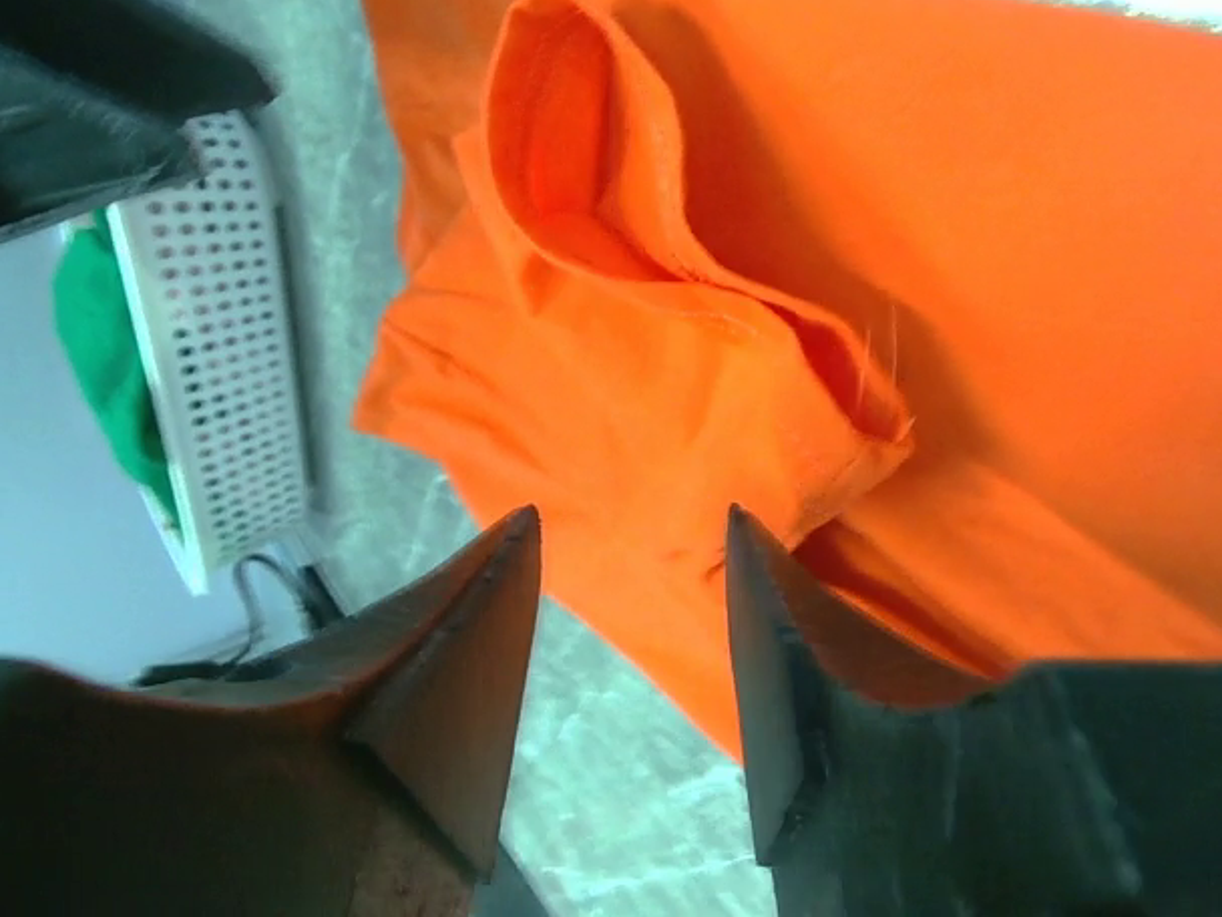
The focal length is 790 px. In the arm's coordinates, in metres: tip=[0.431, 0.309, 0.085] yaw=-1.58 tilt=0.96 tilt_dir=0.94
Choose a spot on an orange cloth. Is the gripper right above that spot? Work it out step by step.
Orange cloth: at (738, 202)
Where the gripper would land: (768, 473)
Gap right in the picture ≈ -0.028 m
Gap up in the picture ≈ 0.054 m
Picture right, in the arm's axes = (cos(yaw), sin(yaw)) = (cos(-1.58), sin(-1.58)) = (-0.009, -1.000)
Picture up, in the arm's axes = (-sin(yaw), cos(yaw)) = (1.000, -0.009)
Move = gap right * picture right + gap up * picture up = -0.028 * (-0.009, -1.000) + 0.054 * (1.000, -0.009) = (0.054, 0.028) m
Goal = tip + move = (0.431, 0.309) + (0.054, 0.028) = (0.485, 0.337) m
Length of the move = sqrt(0.054^2 + 0.028^2) = 0.061 m
Lined up (within 0.02 m)? 0.061 >= 0.02, so no
